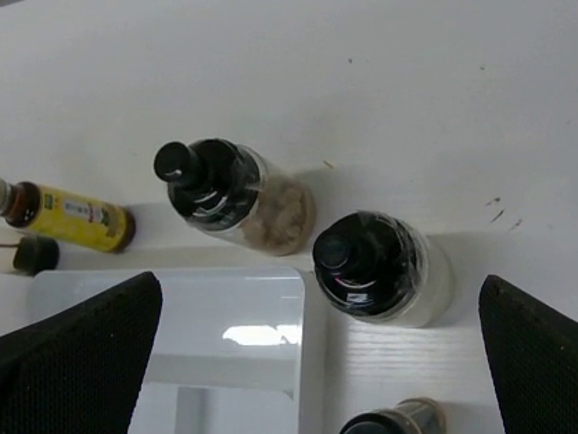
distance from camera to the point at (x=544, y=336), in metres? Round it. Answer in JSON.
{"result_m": 0.10}
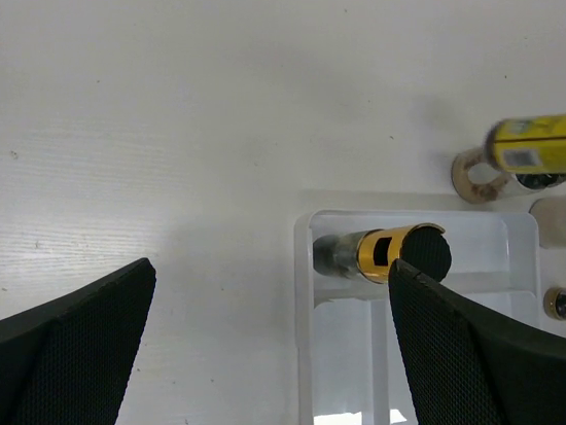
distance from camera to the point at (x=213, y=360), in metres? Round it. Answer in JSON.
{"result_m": 0.38}
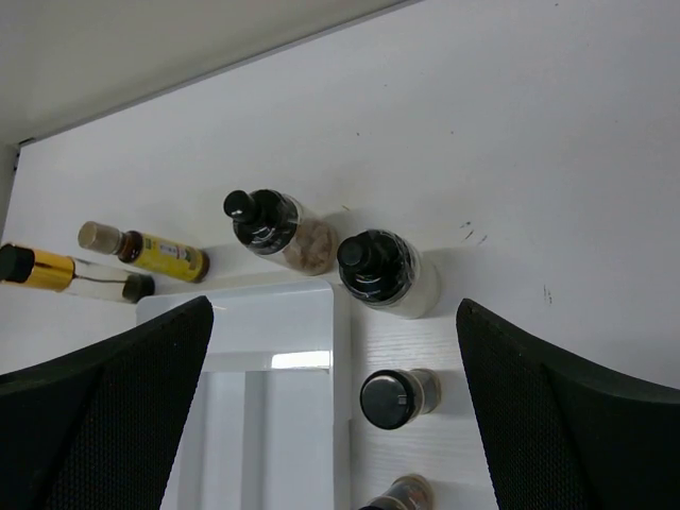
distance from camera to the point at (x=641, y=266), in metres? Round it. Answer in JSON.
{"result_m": 0.34}
